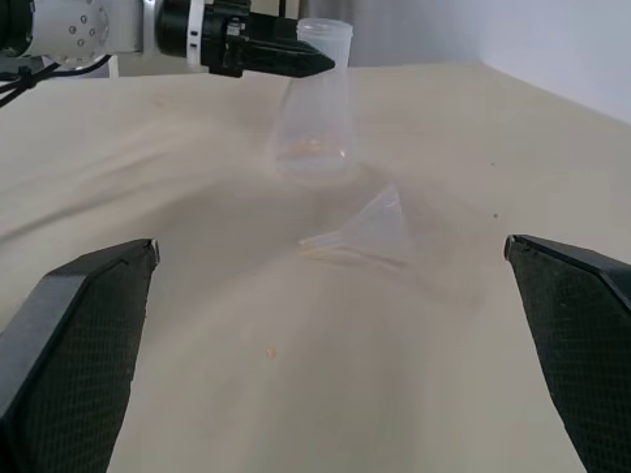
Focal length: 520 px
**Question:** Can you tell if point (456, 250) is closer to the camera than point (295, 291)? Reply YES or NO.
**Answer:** NO

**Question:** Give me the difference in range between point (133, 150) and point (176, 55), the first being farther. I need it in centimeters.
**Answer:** Approximately 7.6 cm.

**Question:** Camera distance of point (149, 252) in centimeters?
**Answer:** Maybe 10.2 cm.

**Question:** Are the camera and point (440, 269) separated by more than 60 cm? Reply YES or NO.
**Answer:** NO

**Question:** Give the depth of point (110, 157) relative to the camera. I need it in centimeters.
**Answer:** Depth: 45.9 cm.

